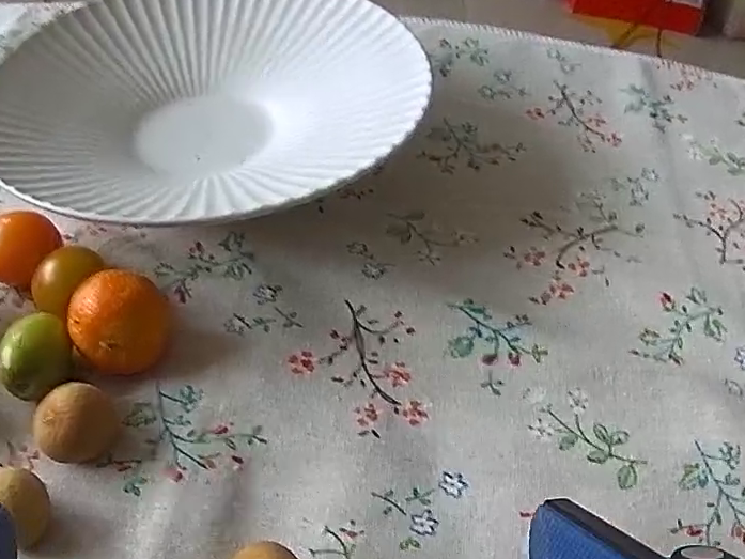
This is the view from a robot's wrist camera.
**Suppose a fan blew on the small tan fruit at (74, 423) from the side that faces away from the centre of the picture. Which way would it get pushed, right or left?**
Right.

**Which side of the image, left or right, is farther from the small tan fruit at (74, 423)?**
Right.

